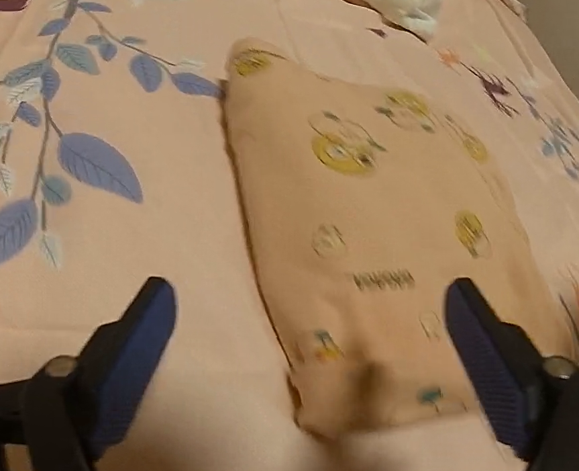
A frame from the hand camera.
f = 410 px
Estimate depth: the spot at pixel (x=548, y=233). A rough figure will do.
Around 0.29 m.
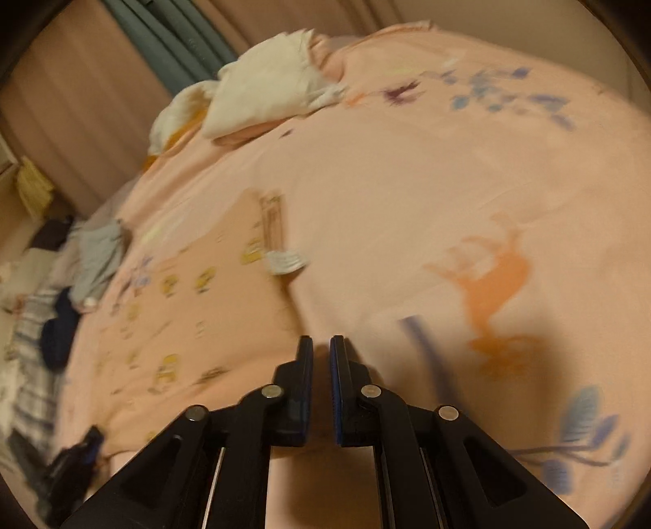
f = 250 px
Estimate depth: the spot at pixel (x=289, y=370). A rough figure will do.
Around 0.09 m.
